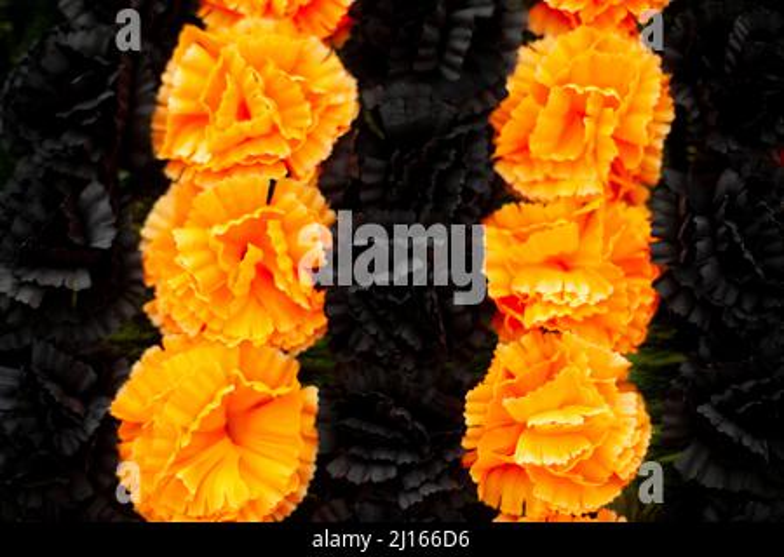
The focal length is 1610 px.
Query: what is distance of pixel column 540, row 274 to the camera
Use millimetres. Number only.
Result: 549
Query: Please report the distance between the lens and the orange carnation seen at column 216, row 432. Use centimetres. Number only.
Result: 55.4
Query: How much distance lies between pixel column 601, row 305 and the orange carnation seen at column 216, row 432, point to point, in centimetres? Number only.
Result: 13.9
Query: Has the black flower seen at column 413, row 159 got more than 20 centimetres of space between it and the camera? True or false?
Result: True.
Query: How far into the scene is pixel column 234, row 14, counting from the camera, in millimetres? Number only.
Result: 577
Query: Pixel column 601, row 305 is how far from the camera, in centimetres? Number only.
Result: 55.0
